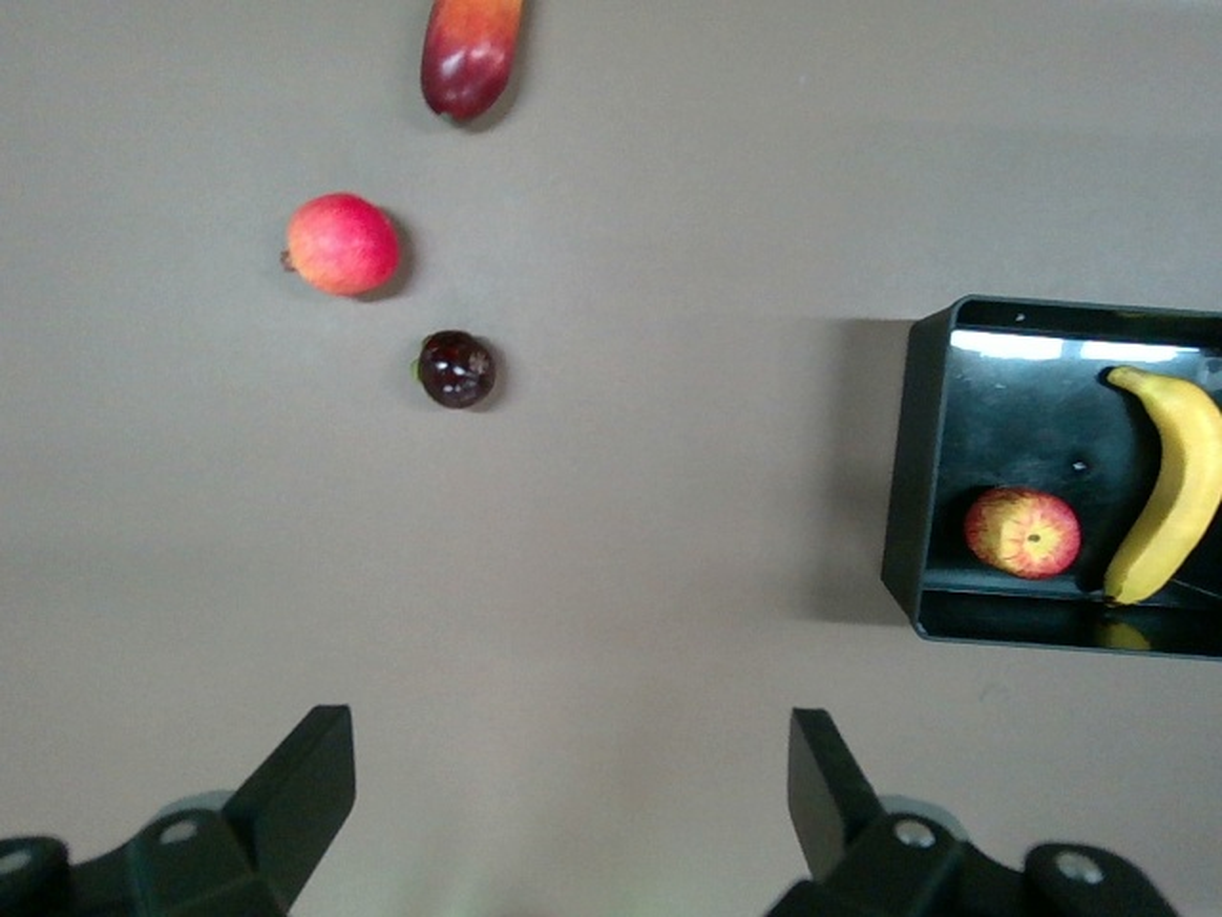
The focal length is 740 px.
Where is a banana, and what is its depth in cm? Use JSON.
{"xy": [1186, 495], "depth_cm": 56.4}
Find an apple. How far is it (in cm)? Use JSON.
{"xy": [1024, 533], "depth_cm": 54.6}
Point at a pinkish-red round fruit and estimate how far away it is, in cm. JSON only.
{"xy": [340, 249], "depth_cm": 53.8}
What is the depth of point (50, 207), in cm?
60.2
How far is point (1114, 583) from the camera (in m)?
0.595
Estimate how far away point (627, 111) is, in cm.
58.1
